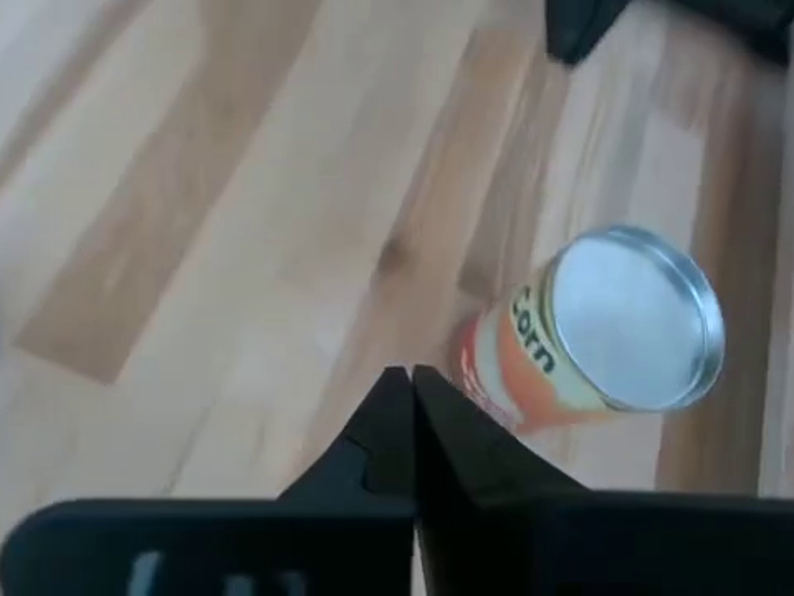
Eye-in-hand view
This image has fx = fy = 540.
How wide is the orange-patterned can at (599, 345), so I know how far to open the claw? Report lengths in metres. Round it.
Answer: about 0.06 m
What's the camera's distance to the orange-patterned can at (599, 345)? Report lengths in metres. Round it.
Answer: about 0.19 m
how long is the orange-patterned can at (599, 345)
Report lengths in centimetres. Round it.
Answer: about 11 cm
